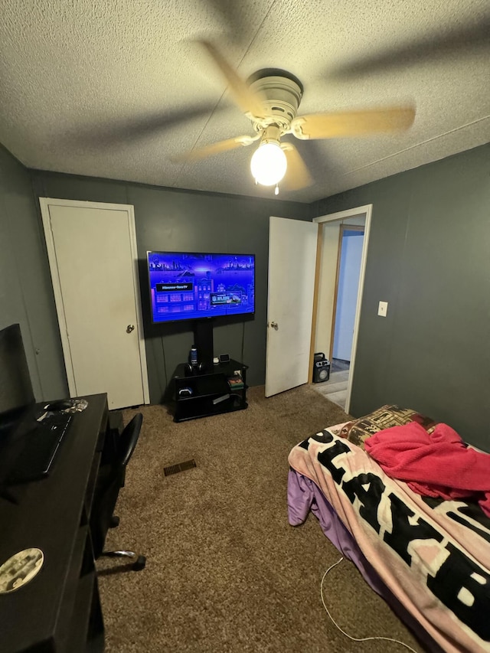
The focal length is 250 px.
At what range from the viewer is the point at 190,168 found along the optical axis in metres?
2.07

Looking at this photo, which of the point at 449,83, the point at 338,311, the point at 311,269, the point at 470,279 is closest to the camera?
the point at 449,83

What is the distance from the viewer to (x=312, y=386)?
3453mm

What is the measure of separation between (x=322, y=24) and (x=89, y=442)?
195 cm

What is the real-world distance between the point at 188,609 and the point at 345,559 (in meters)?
0.87

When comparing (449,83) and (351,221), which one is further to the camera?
(351,221)

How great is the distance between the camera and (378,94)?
118cm

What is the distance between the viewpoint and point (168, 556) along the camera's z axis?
1409mm

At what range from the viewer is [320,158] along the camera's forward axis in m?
1.82

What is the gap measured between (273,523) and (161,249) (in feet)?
8.36

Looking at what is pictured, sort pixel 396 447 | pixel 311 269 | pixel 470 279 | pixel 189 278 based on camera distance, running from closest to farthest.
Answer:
pixel 396 447, pixel 470 279, pixel 189 278, pixel 311 269

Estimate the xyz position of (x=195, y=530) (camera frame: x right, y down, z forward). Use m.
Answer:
(-0.30, 1.24, 1.54)

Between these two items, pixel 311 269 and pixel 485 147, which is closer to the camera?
pixel 485 147

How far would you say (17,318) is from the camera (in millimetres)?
1693

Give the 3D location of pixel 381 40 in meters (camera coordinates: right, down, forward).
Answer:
(0.49, -1.02, 0.90)

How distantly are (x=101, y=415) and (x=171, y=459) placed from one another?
857 mm

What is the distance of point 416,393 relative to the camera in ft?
6.95

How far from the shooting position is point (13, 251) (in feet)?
5.65

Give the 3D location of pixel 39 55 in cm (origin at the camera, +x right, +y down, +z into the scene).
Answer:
(-78, -103, 97)

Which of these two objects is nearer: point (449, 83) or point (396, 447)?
point (449, 83)

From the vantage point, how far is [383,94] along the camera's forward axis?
1.17 metres

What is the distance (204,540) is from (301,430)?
51.2 inches

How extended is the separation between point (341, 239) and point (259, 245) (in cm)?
128
